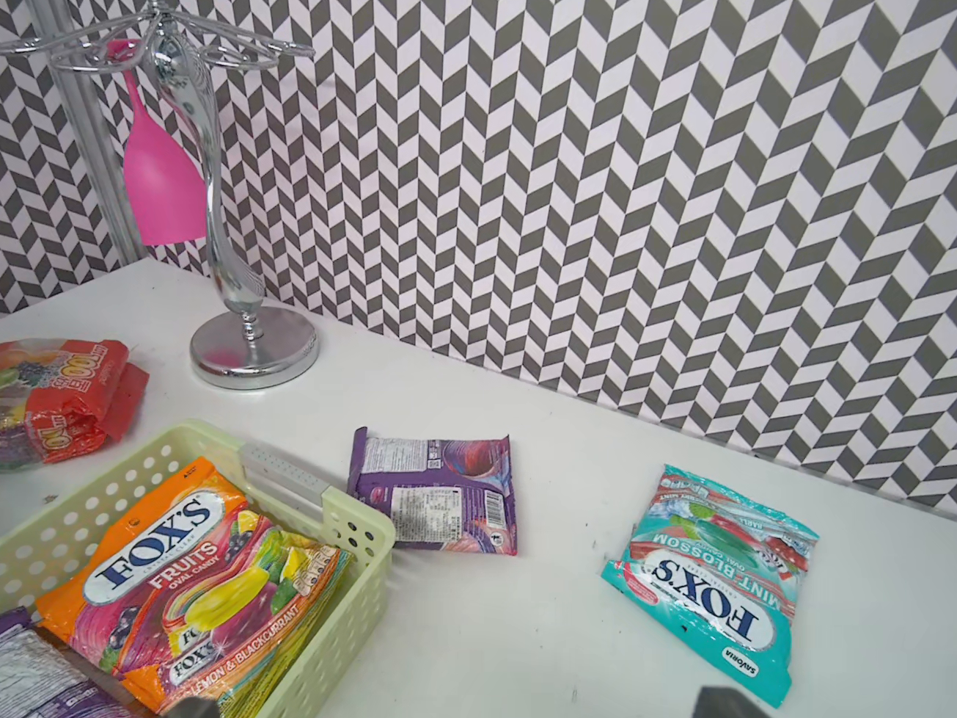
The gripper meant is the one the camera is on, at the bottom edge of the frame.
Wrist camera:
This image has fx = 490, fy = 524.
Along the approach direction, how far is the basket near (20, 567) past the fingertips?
196 mm
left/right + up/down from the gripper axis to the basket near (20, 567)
left by 278 mm, down by 142 mm
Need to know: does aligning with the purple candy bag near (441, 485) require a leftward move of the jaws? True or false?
false
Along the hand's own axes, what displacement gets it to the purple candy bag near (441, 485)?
right by 15 mm, down by 154 mm, forward by 313 mm
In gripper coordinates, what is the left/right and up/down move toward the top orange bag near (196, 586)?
left by 158 mm, down by 155 mm
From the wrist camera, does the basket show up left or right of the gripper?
left
